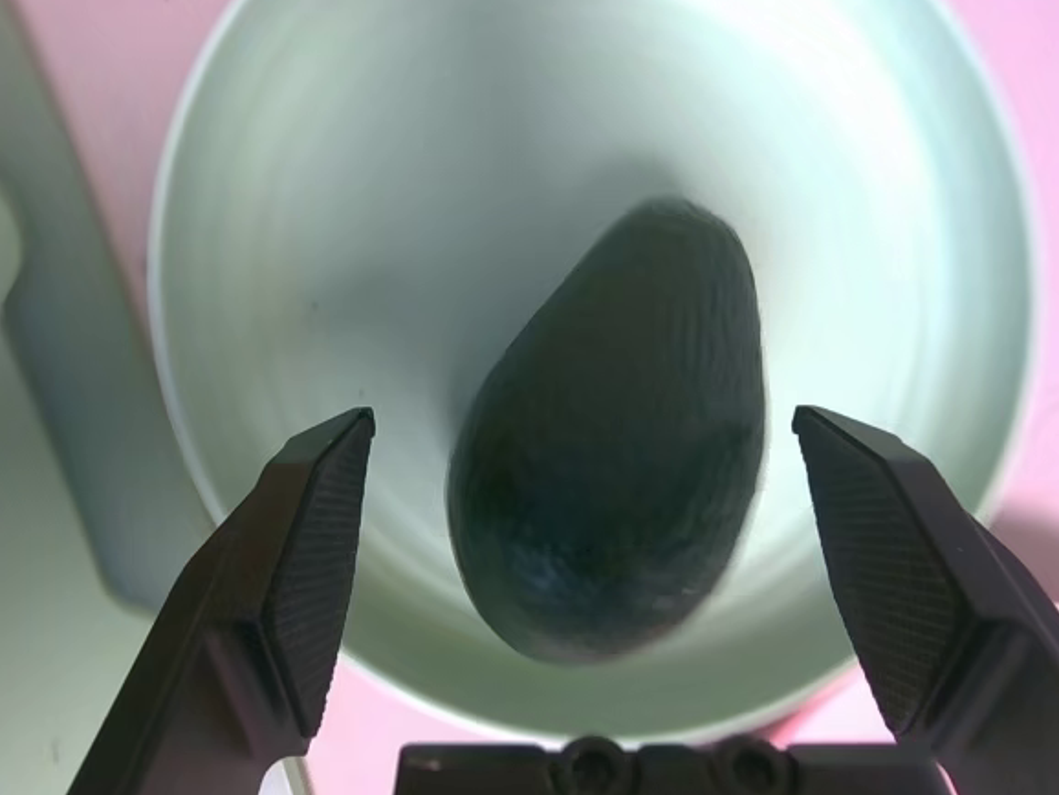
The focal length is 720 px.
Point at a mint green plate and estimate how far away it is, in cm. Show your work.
Location: (334, 189)
Opposite edges: (154, 347), (1030, 347)
Span in the image = 1030 - 154 = 876 px
Real span ≈ 19.3 cm
Depth = focal length × real span / span in the image = 720 × 19.3 / 876 = 15.9 cm
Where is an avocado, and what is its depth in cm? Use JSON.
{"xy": [620, 429], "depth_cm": 11.2}
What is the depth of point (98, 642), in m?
0.153
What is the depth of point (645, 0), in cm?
16.7
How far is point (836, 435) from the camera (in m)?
0.109
